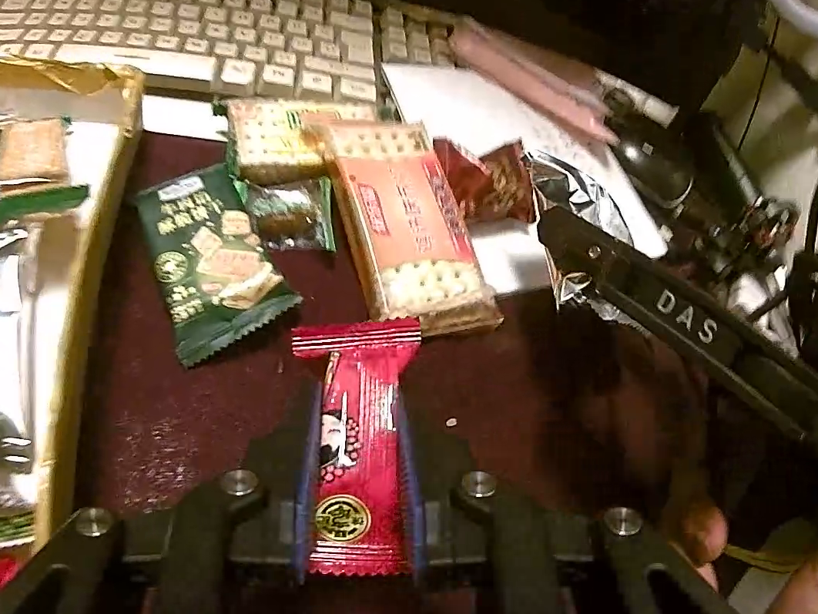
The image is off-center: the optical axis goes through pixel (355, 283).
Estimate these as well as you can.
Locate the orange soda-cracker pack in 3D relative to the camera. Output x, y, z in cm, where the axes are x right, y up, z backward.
(2.6, 2.0, -20.7)
